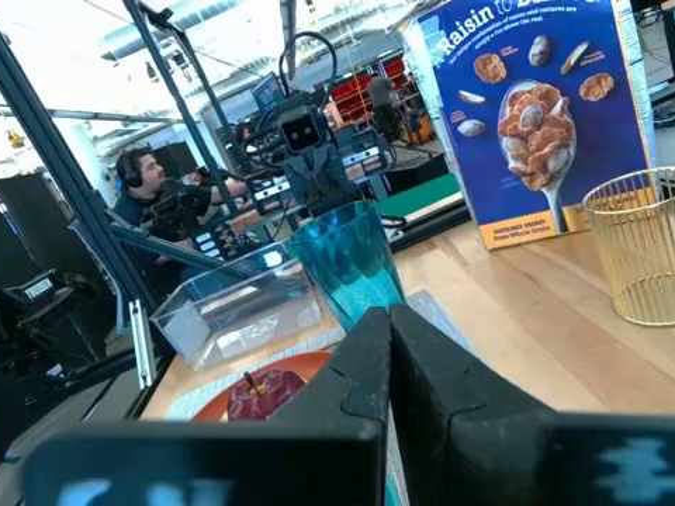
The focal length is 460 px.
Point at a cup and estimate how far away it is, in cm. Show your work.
Position in the image: (342, 248)
Opposite edges: (315, 283), (388, 245)
Span in the image = √((388 - 315)² + (283 - 245)²) = 82 px
Physical span ≈ 8.0 cm
Depth = focal length · physical span / span in the image = 460 · 8.0 / 82 = 44.9 cm
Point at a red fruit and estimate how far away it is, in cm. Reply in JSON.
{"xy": [258, 401], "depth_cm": 33.4}
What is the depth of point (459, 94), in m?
0.545
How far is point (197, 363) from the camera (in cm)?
66.5
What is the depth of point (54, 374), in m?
0.815
